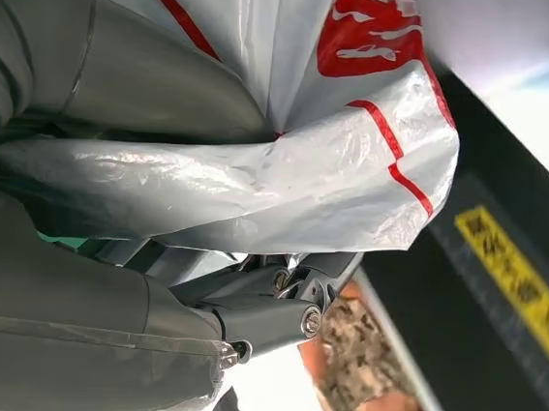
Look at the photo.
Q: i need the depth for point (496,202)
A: Approx. 25.9 centimetres.
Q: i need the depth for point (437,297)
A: Approx. 23.4 centimetres.
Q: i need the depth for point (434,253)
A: Approx. 24.8 centimetres.
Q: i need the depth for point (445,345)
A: Approx. 21.9 centimetres.
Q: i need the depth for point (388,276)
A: Approx. 24.6 centimetres.
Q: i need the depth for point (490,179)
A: Approx. 26.9 centimetres.
